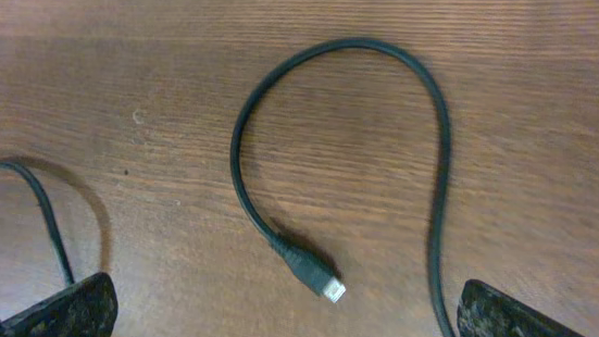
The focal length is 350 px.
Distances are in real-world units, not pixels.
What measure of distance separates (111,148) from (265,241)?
0.400 ft

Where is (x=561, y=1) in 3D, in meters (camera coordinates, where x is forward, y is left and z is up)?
(0.184, -0.136, 0.086)

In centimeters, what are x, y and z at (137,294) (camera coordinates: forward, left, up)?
(21.1, 9.8, -7.6)

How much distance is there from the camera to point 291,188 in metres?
0.200

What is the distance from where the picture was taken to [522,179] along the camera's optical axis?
177 mm

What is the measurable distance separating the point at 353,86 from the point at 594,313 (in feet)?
0.517

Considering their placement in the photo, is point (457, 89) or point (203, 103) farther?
point (203, 103)

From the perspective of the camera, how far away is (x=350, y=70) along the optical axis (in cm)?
20.2

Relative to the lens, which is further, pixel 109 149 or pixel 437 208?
pixel 109 149

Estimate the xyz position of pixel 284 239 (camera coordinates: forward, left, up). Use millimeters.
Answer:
(198, 9, -40)

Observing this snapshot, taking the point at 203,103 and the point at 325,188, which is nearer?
the point at 325,188

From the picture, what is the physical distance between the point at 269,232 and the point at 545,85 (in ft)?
0.534

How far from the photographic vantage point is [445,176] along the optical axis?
7.24 inches

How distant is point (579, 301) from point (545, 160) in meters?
0.067

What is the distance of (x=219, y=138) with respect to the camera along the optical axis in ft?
0.701

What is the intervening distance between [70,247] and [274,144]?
0.152m

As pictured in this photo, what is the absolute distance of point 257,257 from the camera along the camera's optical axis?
0.654 ft

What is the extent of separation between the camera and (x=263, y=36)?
21.6 cm

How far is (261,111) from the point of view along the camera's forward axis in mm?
210

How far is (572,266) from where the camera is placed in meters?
0.168

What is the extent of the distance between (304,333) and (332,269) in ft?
0.121
